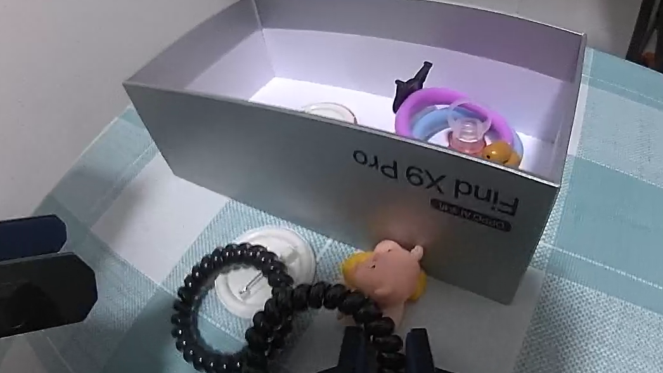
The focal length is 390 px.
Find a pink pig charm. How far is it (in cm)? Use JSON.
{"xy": [388, 273], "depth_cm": 12.5}
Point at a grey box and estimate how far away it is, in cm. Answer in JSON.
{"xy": [360, 184], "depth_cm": 11.8}
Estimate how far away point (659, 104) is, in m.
0.20
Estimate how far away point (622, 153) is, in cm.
17.5
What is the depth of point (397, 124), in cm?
15.6
